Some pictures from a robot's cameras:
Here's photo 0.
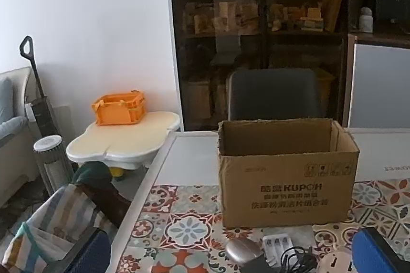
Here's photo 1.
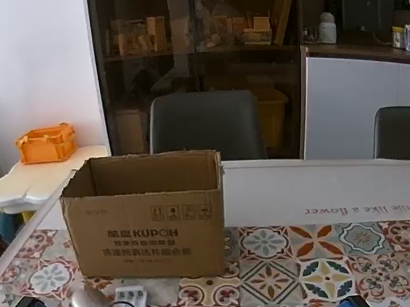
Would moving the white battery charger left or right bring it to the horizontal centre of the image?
right
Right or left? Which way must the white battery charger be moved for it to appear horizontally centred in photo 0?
left
